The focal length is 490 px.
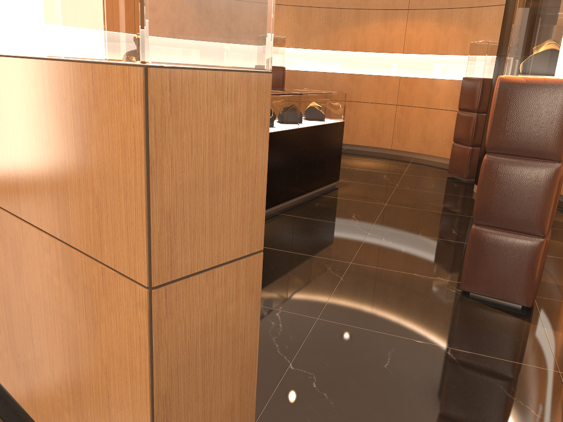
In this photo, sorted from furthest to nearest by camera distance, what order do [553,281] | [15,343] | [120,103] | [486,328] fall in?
[553,281], [486,328], [15,343], [120,103]

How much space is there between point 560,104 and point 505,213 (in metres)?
0.73

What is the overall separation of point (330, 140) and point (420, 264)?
2563mm

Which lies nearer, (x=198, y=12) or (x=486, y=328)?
(x=198, y=12)

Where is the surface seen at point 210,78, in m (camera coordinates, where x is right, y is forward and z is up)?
(-0.17, 1.16, 0.32)

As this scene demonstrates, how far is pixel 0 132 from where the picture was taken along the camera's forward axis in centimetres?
159

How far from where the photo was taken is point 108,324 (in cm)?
133

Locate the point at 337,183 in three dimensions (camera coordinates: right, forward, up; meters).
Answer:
(0.76, 6.68, 0.38)

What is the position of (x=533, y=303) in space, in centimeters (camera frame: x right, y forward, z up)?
(168, 324, -62)

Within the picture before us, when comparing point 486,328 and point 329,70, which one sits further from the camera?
point 329,70

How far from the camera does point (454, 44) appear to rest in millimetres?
8257

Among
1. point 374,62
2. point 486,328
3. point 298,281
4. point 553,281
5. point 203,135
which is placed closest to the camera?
point 203,135

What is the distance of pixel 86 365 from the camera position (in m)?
1.47

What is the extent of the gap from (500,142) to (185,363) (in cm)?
257

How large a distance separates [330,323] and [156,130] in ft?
6.99

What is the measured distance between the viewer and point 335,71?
9364 mm

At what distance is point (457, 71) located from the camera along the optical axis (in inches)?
326

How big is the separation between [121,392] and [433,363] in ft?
5.88

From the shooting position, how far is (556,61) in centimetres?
288

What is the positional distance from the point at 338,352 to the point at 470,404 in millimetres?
694

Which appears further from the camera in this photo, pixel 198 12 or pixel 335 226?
pixel 335 226

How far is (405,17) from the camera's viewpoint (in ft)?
28.6

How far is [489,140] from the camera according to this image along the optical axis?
313 centimetres
